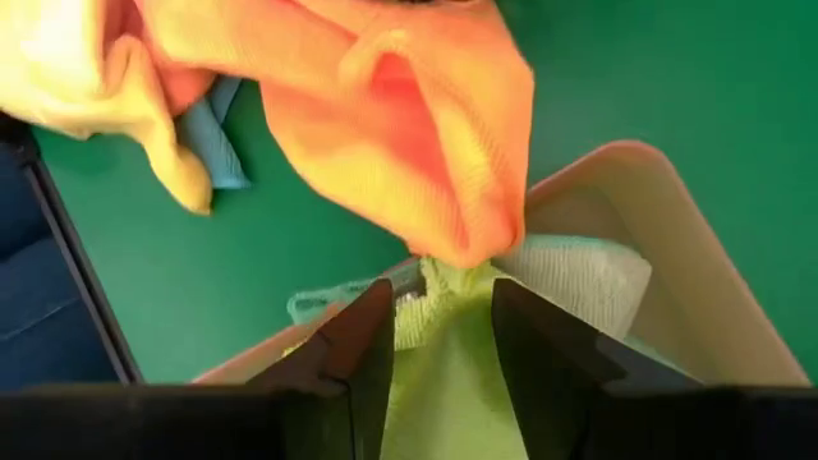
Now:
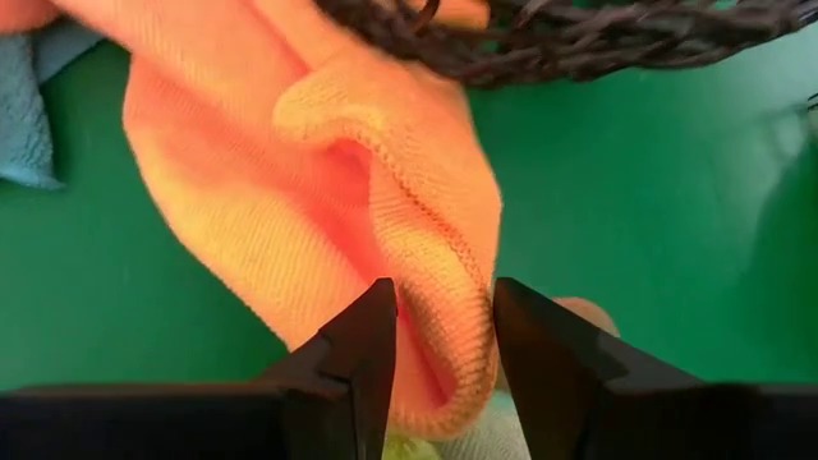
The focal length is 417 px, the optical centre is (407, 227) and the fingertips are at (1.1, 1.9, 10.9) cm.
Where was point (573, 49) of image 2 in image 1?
out of view
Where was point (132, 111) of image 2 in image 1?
[272, 121]
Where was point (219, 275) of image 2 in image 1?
[342, 204]
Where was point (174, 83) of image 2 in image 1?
[287, 90]
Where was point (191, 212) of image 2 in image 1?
[323, 170]
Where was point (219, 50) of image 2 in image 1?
[301, 53]
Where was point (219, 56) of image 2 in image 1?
[306, 59]
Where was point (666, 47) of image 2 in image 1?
out of view
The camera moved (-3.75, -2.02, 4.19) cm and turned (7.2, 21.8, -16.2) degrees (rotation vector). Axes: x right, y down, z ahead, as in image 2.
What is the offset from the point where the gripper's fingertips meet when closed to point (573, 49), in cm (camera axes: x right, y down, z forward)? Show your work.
Match in image 1: out of view, so can't triangulate
Estimated depth: about 11.5 cm
Right of the camera = (x - centre x) * depth / focal length = (573 - 407) * 11.5 / 417 = 4.6 cm
Down from the camera = (y - centre y) * depth / focal length = (49 - 227) * 11.5 / 417 = -4.9 cm
Offset = (right, down, depth) - fingertips = (4.6, -4.9, 11.5) - (1.1, 1.9, 10.9) = (3.5, -6.8, 0.6) cm
Between the fingers? no
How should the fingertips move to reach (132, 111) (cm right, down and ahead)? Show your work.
Match in image 1: (272, 121)
Lens distortion: small, but the shift is too small to rely on once the turn is undone
Estimated depth: about 15.7 cm
Right of the camera = (x - centre x) * depth / focal length = (132 - 407) * 15.7 / 417 = -10.4 cm
Down from the camera = (y - centre y) * depth / focal length = (111 - 227) * 15.7 / 417 = -4.4 cm
Offset = (right, down, depth) - fingertips = (-10.4, -4.4, 15.7) - (1.1, 1.9, 10.9) = (-11.5, -6.3, 4.8) cm
Between the fingers? no
